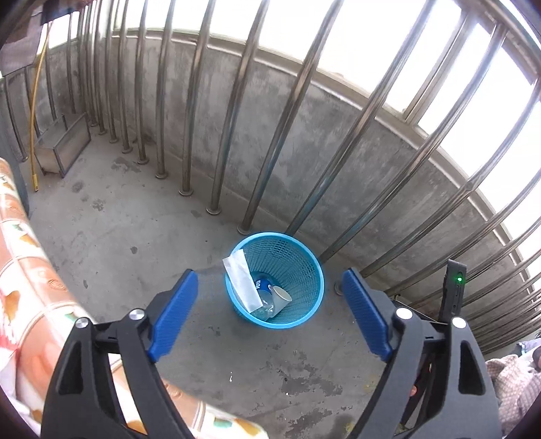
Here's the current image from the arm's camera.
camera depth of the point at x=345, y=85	17.7in.
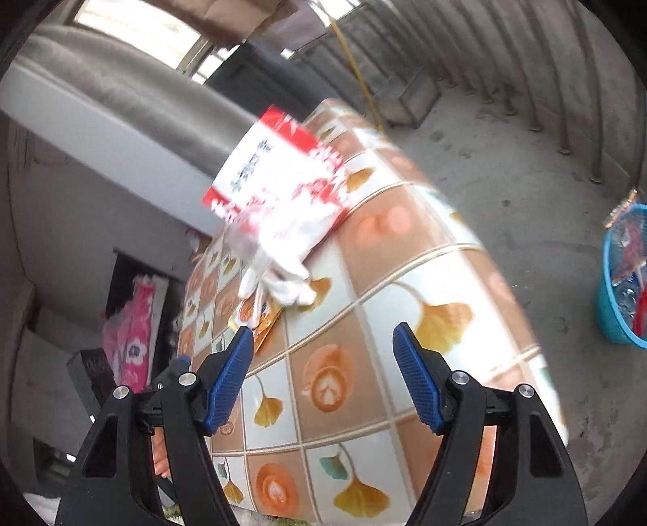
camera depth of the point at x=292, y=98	30.5in.
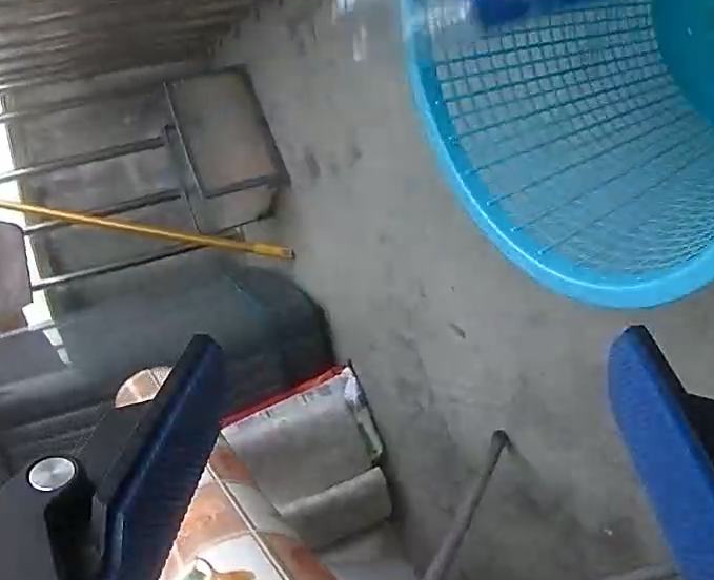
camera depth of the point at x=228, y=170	50.3in.
